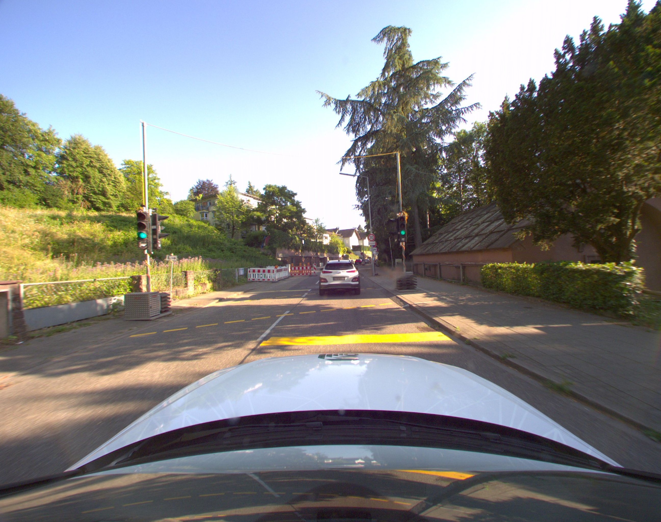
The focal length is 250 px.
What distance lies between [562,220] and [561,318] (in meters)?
3.02

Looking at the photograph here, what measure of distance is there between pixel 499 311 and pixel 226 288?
45.9 ft

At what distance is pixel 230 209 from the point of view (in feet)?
134

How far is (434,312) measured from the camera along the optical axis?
21.3 feet

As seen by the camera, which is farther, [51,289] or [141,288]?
[141,288]

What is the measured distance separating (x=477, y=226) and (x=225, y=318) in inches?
581

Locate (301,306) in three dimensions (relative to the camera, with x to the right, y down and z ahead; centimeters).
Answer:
(-118, 160, 858)

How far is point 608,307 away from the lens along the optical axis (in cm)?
524

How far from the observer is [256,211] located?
4256cm

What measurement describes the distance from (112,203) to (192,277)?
4614 centimetres

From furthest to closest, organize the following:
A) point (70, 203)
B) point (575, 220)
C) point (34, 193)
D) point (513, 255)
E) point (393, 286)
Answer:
1. point (70, 203)
2. point (34, 193)
3. point (393, 286)
4. point (513, 255)
5. point (575, 220)

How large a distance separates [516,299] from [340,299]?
579 centimetres

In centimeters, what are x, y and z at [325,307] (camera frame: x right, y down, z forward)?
(-34, 157, 821)

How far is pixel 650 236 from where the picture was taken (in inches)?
420

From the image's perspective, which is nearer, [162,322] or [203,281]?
[162,322]

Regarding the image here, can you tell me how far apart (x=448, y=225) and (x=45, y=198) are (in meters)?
54.8

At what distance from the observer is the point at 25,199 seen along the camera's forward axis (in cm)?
3187

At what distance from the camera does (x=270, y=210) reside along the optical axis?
140ft

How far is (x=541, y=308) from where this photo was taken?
632cm

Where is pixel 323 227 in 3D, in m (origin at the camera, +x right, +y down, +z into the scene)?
(-3.03, -8.51, 66.77)

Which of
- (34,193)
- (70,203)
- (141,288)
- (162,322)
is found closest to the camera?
(162,322)

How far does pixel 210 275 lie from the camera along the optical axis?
1438 centimetres

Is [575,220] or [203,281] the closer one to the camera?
[575,220]
